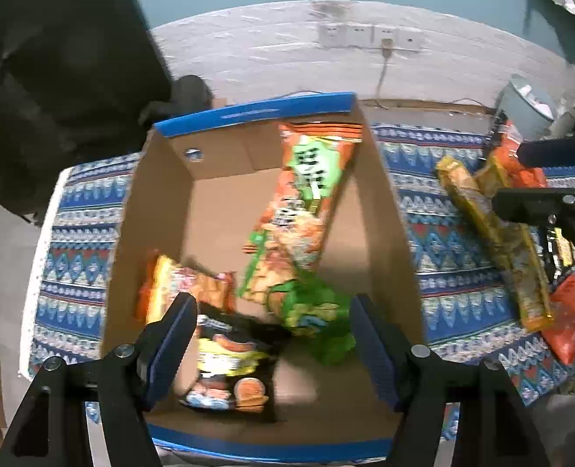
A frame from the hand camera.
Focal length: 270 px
Find the depth of pixel (411, 316). No need to be exact. Say it as you would aloud.
Six inches

Compared with pixel (470, 271), is pixel (275, 410) farther from the camera?
No

Check whether the distance from the camera to pixel (94, 135) is below 30 inches.
Yes

I need to know: is pixel (113, 100) over 9.9 inches from the camera?
Yes

How far away does pixel (191, 280) sit from the point where this was shot? No need to be exact. Say it as you would aloud.
Nine inches

Judge whether pixel (375, 393) lies more than 4.2 inches away from the camera.
Yes

